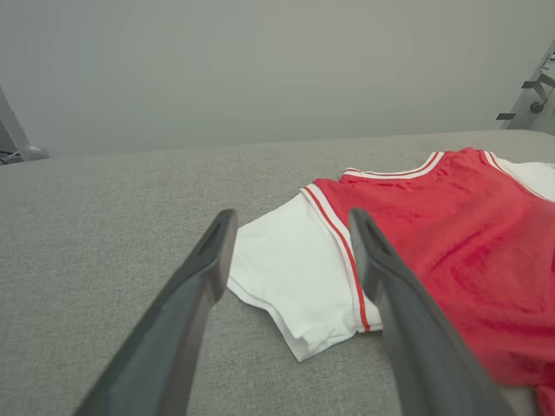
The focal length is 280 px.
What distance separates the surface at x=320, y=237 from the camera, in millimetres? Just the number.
255
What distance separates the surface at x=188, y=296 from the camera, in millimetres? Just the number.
71
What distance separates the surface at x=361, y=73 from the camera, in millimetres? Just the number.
585
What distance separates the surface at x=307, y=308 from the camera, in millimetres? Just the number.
205
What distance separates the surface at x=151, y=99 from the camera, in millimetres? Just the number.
534
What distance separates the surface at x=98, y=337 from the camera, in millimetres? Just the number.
187
